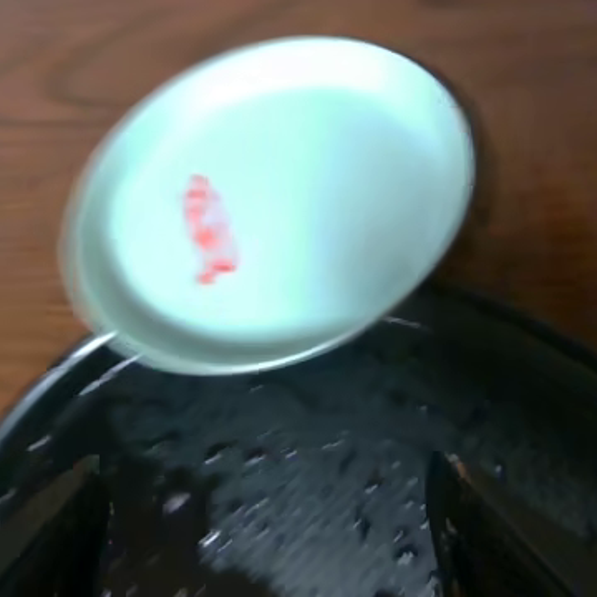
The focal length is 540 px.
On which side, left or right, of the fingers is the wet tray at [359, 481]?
Easy: right.
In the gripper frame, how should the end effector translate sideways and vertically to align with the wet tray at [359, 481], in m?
It's 0.043 m to the right and 0.091 m down.
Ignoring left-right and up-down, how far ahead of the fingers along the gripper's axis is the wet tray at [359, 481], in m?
0.099 m.
